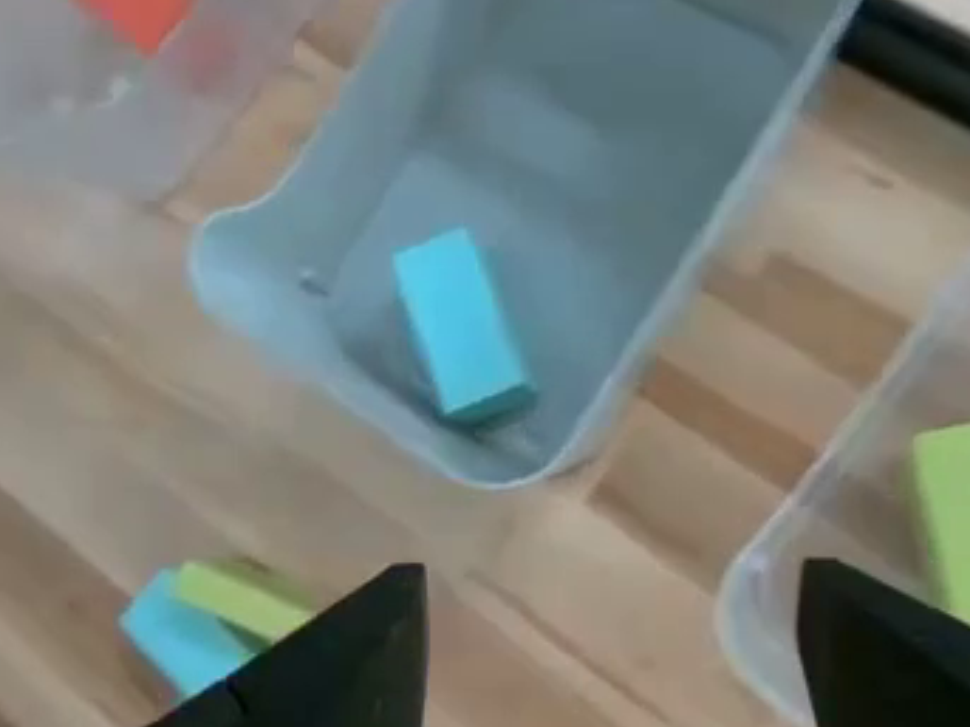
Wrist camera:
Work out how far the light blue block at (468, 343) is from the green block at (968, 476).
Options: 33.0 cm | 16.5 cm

16.5 cm

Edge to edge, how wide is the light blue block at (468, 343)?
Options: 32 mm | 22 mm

32 mm

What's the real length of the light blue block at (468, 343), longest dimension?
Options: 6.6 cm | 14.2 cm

6.6 cm

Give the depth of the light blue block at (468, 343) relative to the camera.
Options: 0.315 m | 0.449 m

0.315 m

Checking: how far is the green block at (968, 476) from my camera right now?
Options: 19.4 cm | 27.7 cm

27.7 cm

